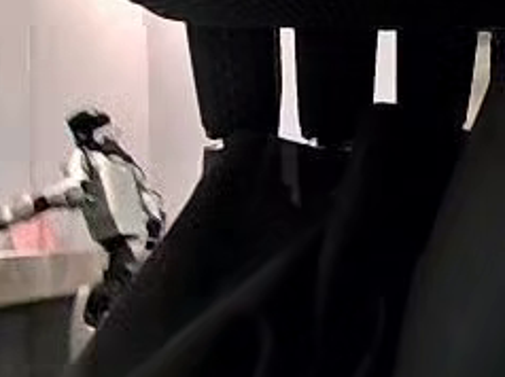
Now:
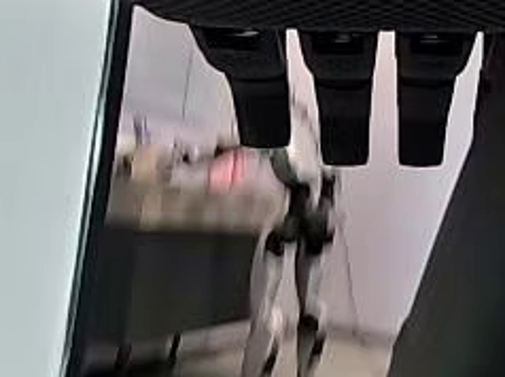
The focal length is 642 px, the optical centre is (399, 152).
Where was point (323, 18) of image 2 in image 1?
on the gripper
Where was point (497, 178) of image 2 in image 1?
on the gripper
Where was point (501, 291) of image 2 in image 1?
on the gripper
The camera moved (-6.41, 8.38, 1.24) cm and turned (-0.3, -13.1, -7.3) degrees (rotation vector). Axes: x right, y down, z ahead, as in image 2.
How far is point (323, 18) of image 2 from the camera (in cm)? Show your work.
Same point in image 1: it moves with the camera, so can't triangulate
Depth: about 8.4 cm
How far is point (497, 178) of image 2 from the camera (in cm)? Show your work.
Same point in image 1: it moves with the camera, so can't triangulate
Depth: about 7.4 cm
